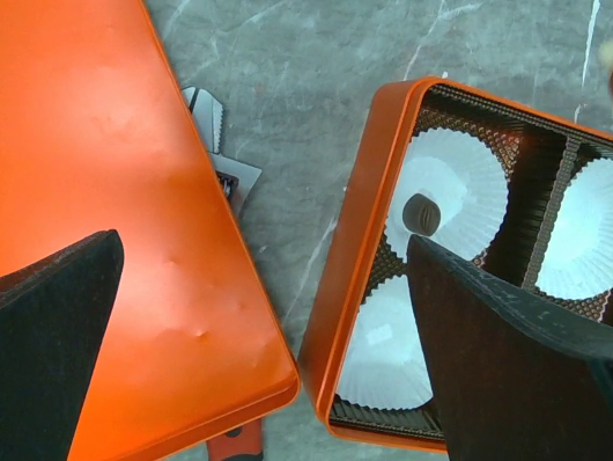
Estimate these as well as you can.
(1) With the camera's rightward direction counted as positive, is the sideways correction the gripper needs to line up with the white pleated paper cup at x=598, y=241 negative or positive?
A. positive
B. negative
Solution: A.
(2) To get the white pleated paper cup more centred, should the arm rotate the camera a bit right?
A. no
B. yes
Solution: B.
